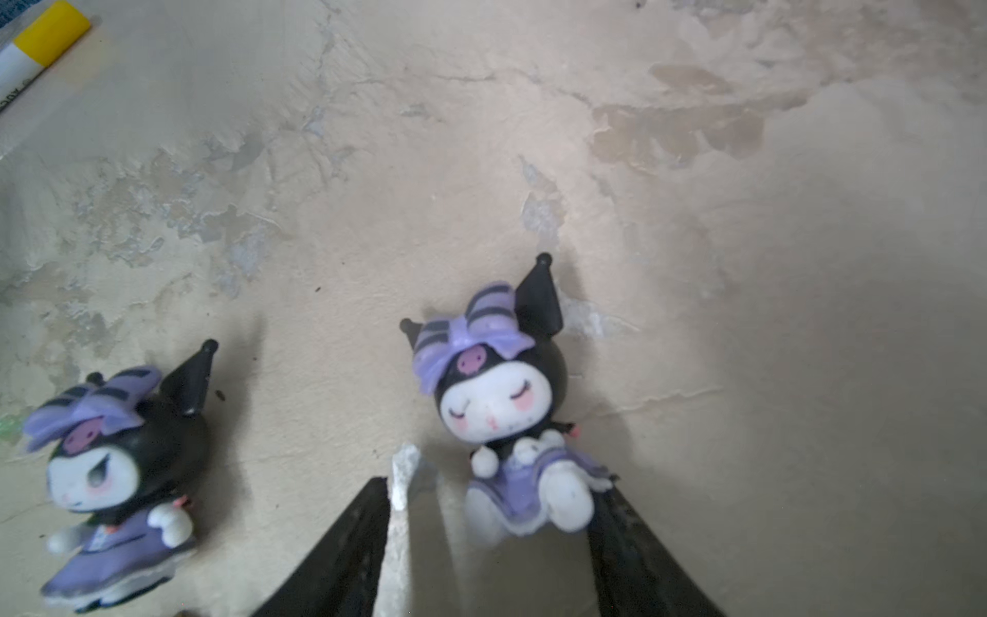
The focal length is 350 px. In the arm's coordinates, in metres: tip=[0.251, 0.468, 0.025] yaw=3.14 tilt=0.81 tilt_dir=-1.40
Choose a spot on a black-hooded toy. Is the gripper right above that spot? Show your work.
Black-hooded toy: pixel (497, 395)
Spot straight below the gripper: (484, 502)
Error right in the image ≈ 0.007 m
Error up in the image ≈ 0.025 m
Image right, in the arm's axes = (cos(yaw), sin(yaw)) = (cos(3.14), sin(3.14)) = (-1.000, 0.002)
Image up, in the arm's axes = (-sin(yaw), cos(yaw)) = (-0.002, -1.000)
Move = error right * image right + error up * image up = 0.007 * (-1.000, 0.002) + 0.025 * (-0.002, -1.000) = (-0.007, -0.025) m
New position = tip + move = (0.251, 0.468) + (-0.007, -0.025) = (0.244, 0.443) m
Length of the move = sqrt((-0.007)^2 + (-0.025)^2) = 0.026 m
Lined up (within 0.02 m)? 0.026 >= 0.02, so no
